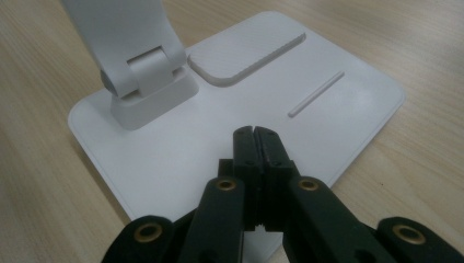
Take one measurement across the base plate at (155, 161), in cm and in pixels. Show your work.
Real span ≈ 18.0 cm
Edges: (99, 172), (396, 83)
Apparent span = √((396 - 99)² + (172 - 83)²) = 310 px
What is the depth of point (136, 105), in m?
0.116
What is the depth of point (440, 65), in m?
0.189
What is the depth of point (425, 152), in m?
0.139
